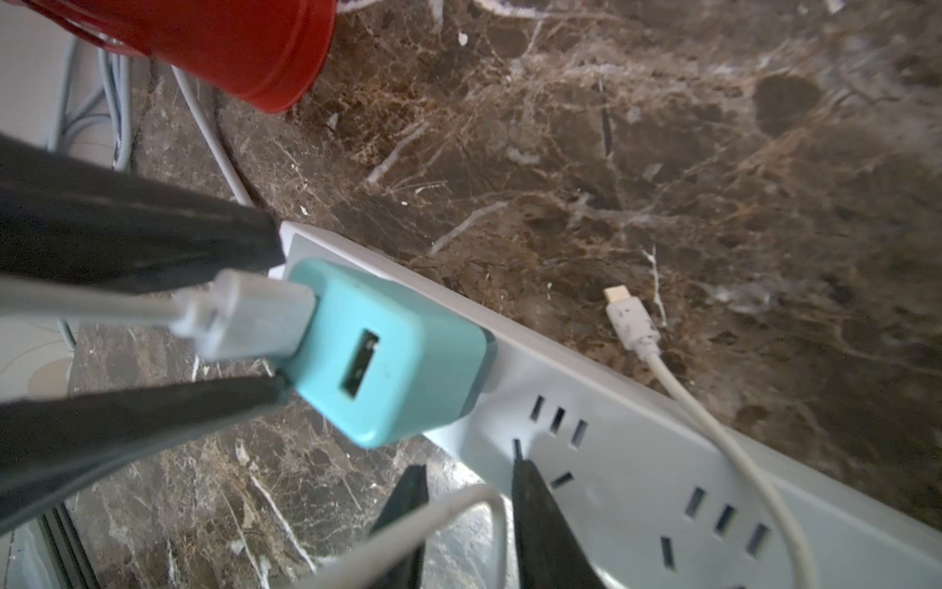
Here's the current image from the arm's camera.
(1) does the gripper need to shift left to line up with the white power strip at (637, 458)
Solution: No
(2) How far off is the teal charger at (417, 357) from the hand's fingertips? I need it in cm. Use a full sentence.
Solution: Measured at the fingertips, my distance to the teal charger at (417, 357) is 5 cm.
(3) What vertical offset, in the gripper frame, lies between the white USB plug at (254, 315) and the gripper's approach axis? I need it in cm. Use a full sentence.
Solution: Viewed through the wrist-mounted camera, the white USB plug at (254, 315) is displaced vertically from the gripper's boresight by 6 cm up.
(4) Gripper needs to go left or right to reach the white USB plug at (254, 315)? Use a full sentence.
Solution: Relative to the gripper, the white USB plug at (254, 315) is on the left.
